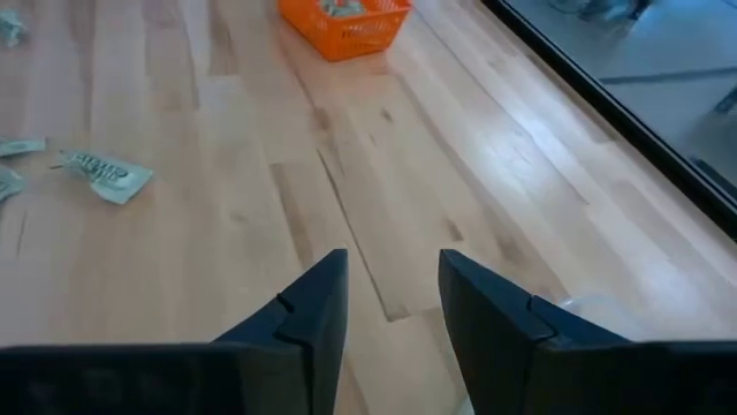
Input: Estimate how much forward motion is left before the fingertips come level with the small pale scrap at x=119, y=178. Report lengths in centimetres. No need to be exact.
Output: 17 cm
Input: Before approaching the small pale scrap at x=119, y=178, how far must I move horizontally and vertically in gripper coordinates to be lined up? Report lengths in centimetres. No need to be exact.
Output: 19 cm to the left, 2 cm down
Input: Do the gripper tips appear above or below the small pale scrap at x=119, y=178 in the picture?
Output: below
